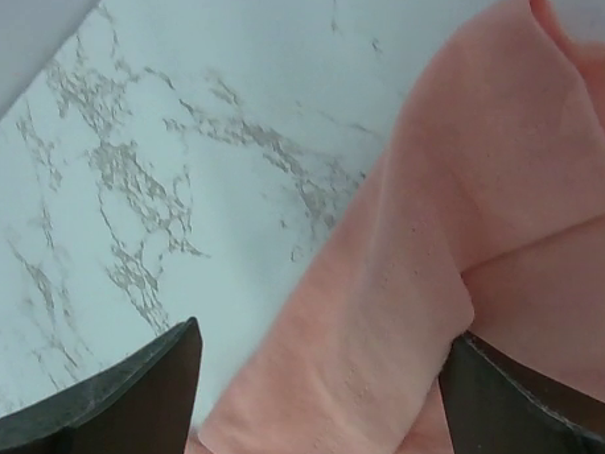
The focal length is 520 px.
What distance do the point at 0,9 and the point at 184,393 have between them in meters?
0.16

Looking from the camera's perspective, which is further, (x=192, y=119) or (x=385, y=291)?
(x=192, y=119)

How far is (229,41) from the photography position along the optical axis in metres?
0.18

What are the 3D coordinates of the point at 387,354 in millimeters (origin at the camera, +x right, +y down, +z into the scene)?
(26, 39, 155)

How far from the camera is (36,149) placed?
0.26 metres

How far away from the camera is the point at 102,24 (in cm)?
21.6

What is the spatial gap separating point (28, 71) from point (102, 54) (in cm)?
4.9

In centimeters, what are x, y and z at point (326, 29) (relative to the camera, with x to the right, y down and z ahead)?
(0.8, -5.9, 16.0)

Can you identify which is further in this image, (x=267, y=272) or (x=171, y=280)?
(x=171, y=280)

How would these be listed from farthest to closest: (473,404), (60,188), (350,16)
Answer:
(60,188)
(350,16)
(473,404)

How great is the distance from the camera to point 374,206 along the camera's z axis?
15.7 cm

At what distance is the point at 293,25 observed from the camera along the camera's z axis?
16.6 centimetres

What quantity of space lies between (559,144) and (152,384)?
107mm

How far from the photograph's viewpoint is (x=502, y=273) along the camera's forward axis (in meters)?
0.14

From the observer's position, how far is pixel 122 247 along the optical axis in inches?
9.24

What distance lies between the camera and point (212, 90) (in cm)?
19.0

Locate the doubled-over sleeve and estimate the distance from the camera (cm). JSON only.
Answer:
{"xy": [432, 276], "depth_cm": 14.2}

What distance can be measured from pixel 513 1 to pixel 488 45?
0.44 inches
